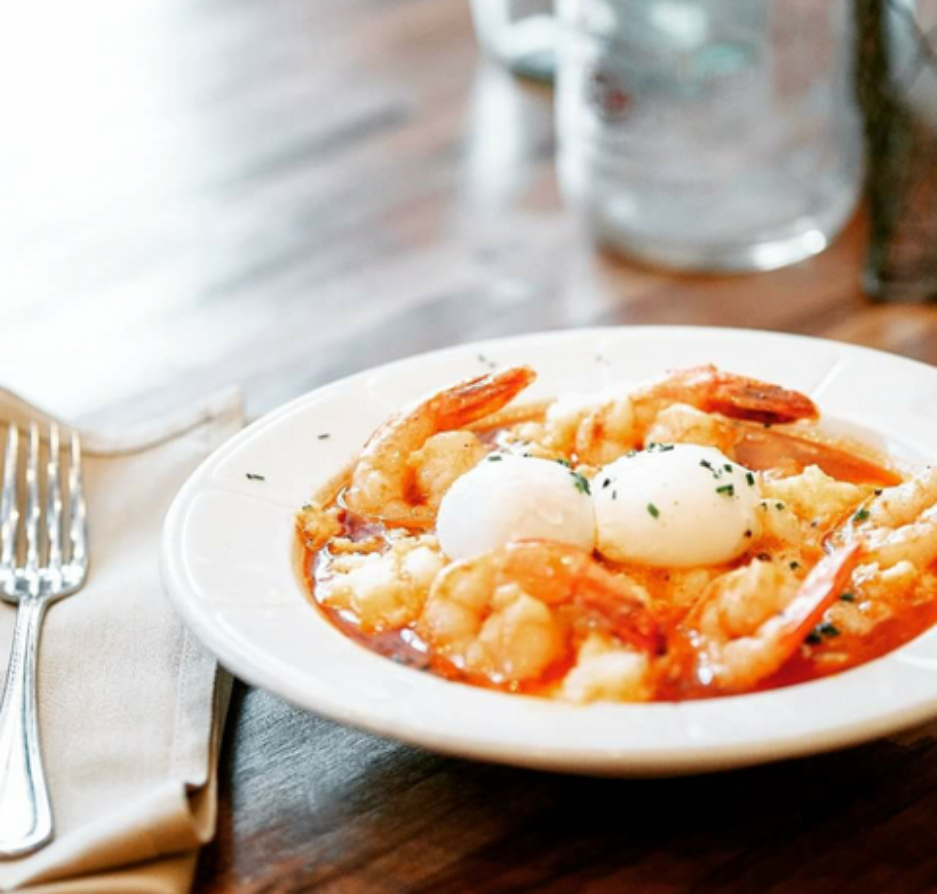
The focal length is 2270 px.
- How long would a straight line from the shrimp tail at (762, 643) to the poached egg at (514, 506) be (inches)?
- About 3.2 in.
- The shrimp at (662, 395), length end to end (inches)?
- About 3.0 in.
- Longest visible extent of the shrimp tail at (762, 643) (inches)?
- About 2.3 in.
- between the shrimp tail at (762, 643) and the shrimp at (662, 395) which is further from camera
- The shrimp.
